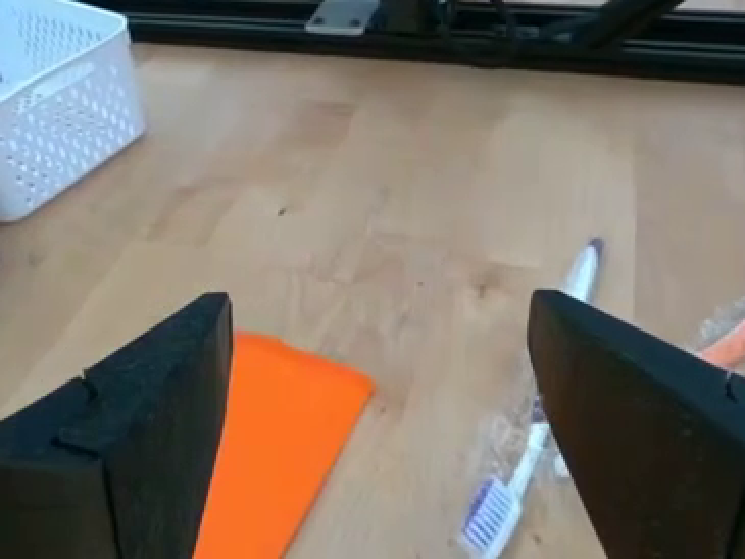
Suppose the arm on whichever side of the frame is closer handles the toothbrush at x=494, y=515. Is that the left-side arm?
(A) no
(B) yes
Answer:
(A) no
If the robot's leftward approach in the camera view was meant to end in line with the toothbrush at x=494, y=515, which error did it make, overshot or stopped short?
(A) overshot
(B) stopped short
Answer:
(A) overshot
